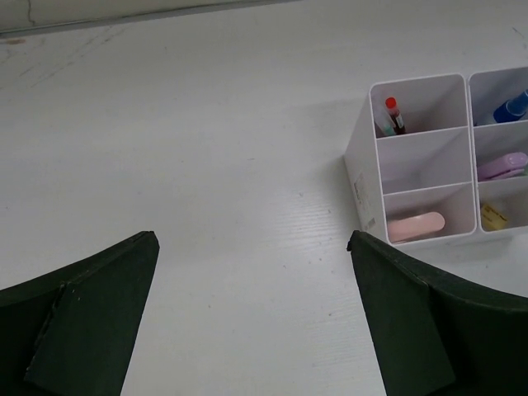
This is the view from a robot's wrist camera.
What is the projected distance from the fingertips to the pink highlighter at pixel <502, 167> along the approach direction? 132 millimetres
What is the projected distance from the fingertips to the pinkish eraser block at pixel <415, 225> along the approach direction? 121 millimetres
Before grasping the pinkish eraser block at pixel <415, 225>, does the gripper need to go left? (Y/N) N
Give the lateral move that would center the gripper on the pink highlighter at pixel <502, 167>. 227 millimetres to the right
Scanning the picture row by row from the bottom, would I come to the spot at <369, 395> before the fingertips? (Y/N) Y
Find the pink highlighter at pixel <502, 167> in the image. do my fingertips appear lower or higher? lower
